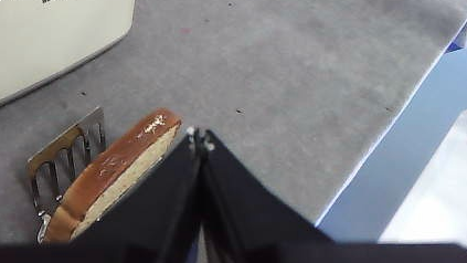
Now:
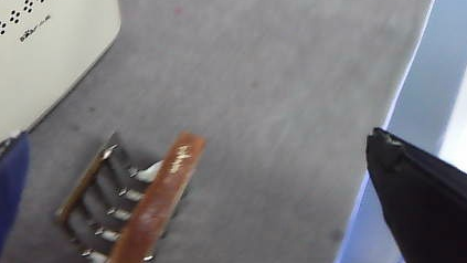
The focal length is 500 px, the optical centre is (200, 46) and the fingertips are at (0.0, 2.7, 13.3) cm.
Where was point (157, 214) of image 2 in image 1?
[122, 160]
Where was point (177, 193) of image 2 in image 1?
[144, 150]
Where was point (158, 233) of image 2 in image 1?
[118, 177]
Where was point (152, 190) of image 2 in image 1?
[124, 140]
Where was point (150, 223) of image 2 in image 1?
[114, 166]
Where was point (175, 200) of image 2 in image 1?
[141, 155]
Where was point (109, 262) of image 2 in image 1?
[65, 196]
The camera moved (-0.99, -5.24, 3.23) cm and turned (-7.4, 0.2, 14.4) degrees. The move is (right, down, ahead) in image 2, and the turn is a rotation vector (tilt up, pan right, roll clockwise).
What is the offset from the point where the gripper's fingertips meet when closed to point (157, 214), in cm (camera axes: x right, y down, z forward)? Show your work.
Match in image 1: (122, 160)
Lens distortion: small
Corrected for the turn = (122, 160) rotated by (7.4, -0.2, -14.4) degrees = (144, 110)
Parallax in y = 110 - 214 = -104 px
Pixels from centre = 110 - 46 = 64 px
Depth = (focal length × move down - pixels from centre × move ahead) / parallax = (500 × (-5.24) - 64 × 3.23) / (-104) = (-2620 - 206.72) / (-104) = -2826.72 / (-104) = 27.2 cm
Right of the camera = (x - centre x) × depth / focal length = (157 - 200) × 27.2 / 500 = -2.3 cm
Down from the camera = (y - centre y) × depth / focal length = (214 - 46) × 27.2 / 500 = 9.1 cm
From the fingertips = (right, down, depth) - fingertips = (-2.3, 9.1, 27.2) - (0.0, 2.7, 13.3) = (-2.3, 6.4, 13.9) cm
Would the fingertips close on that exact spot? no
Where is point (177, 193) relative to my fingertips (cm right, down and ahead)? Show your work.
Match in image 1: (144, 150)
Lens distortion: small
Corrected for the turn = (144, 150) rotated by (7.4, -0.2, -14.4) degrees = (162, 95)
Parallax in y = 95 - 193 = -98 px
Pixels from centre = 95 - 46 = 49 px
Depth = (focal length × move down - pixels from centre × move ahead) / parallax = (500 × (-5.24) - 49 × 3.23) / (-98) = (-2620 - 158.27) / (-98) = -2778.27 / (-98) = 28.3 cm
Right of the camera = (x - centre x) × depth / focal length = (177 - 200) × 28.3 / 500 = -1.3 cm
Down from the camera = (y - centre y) × depth / focal length = (193 - 46) × 28.3 / 500 = 8.3 cm
From the fingertips = (right, down, depth) - fingertips = (-1.3, 8.3, 28.3) - (0.0, 2.7, 13.3) = (-1.3, 5.6, 15.0) cm
Would the fingertips close on that exact spot? no
